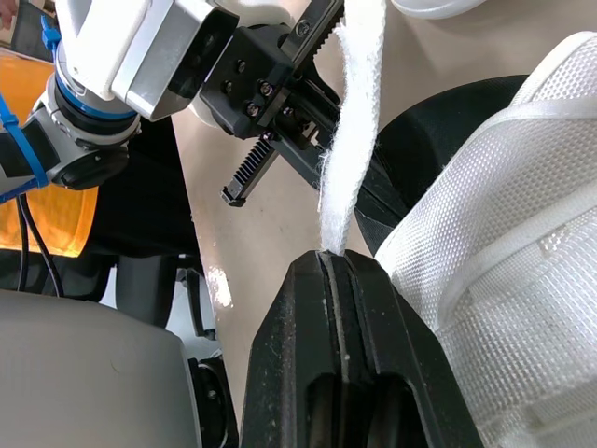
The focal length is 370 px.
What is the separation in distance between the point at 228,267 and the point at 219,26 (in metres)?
0.197

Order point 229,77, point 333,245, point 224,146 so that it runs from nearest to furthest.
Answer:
point 333,245
point 229,77
point 224,146

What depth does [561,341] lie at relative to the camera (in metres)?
0.073

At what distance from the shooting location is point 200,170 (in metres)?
0.337

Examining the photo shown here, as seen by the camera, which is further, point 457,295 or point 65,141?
point 65,141

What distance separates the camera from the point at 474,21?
0.538 ft

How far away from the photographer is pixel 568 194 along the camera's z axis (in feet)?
0.283

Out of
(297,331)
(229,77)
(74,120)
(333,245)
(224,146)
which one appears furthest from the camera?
(224,146)

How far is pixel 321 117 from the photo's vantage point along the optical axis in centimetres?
15.1

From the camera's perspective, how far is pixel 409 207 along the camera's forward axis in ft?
0.463

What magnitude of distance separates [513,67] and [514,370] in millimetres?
128

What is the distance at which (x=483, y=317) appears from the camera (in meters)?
0.086

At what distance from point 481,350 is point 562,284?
0.022 metres

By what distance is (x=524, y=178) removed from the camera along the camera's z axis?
9.5cm

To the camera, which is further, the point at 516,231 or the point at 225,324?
the point at 225,324

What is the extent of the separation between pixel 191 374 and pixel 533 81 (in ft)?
1.051

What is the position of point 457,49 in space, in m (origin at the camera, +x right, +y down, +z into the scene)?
(0.074, -0.083, 0.168)

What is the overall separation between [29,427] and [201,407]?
137 mm

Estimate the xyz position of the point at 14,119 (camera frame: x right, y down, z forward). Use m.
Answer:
(-0.212, -0.080, 0.269)

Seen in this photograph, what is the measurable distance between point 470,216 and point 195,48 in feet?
0.315

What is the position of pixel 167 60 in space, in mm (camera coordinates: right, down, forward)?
(-39, -49, 107)

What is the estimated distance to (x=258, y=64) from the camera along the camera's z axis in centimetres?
14.0

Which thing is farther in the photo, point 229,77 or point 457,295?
point 229,77
